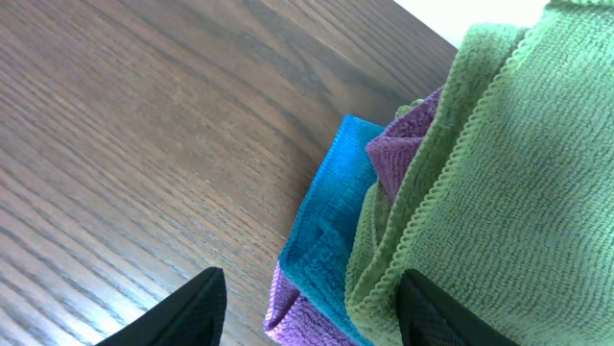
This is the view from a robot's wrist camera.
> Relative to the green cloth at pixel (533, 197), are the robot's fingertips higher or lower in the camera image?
Lower.
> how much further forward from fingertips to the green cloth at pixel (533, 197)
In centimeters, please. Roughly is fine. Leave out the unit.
2
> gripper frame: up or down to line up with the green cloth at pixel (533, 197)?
up
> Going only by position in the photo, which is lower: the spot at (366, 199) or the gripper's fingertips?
The gripper's fingertips.
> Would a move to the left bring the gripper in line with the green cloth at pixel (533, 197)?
No.
